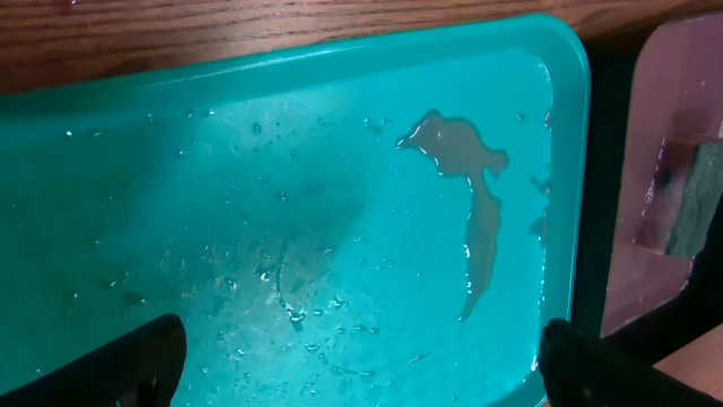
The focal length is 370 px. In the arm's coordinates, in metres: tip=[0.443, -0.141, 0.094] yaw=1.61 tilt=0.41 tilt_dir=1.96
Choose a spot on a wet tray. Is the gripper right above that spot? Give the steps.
Wet tray: pixel (226, 226)
Where the gripper would land: (285, 214)
Gap right in the picture ≈ -0.028 m
Gap up in the picture ≈ -0.003 m
Picture right, in the arm's axes = (cos(yaw), sin(yaw)) = (cos(1.61), sin(1.61)) = (-0.039, 0.999)
Picture up, in the arm's axes = (-sin(yaw), cos(yaw)) = (-0.999, -0.039)
Move = gap right × picture right + gap up × picture up = -0.028 × (-0.039, 0.999) + (-0.003) × (-0.999, -0.039) = (0.004, -0.028) m
Target = tip + move = (0.443, -0.141) + (0.004, -0.028) = (0.447, -0.169) m
Distance to move = √(0.004² + (-0.028)²) = 0.028 m
Lined up (within 0.02 m)? 0.028 ≥ 0.02, so no
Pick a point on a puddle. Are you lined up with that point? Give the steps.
Puddle: pixel (475, 215)
Where the gripper would land: (285, 214)
Gap right in the picture ≈ 0.117 m
Gap up in the picture ≈ -0.016 m
Picture right, in the arm's axes = (cos(yaw), sin(yaw)) = (cos(1.61), sin(1.61)) = (-0.039, 0.999)
Picture up, in the arm's axes = (-sin(yaw), cos(yaw)) = (-0.999, -0.039)
Move = gap right × picture right + gap up × picture up = 0.117 × (-0.039, 0.999) + (-0.016) × (-0.999, -0.039) = (0.011, 0.118) m
Target = tip + move = (0.443, -0.141) + (0.011, 0.118) = (0.454, -0.023) m
Distance to move = √(0.011² + 0.118²) = 0.119 m
Lined up (within 0.02 m)? 0.119 ≥ 0.02, so no
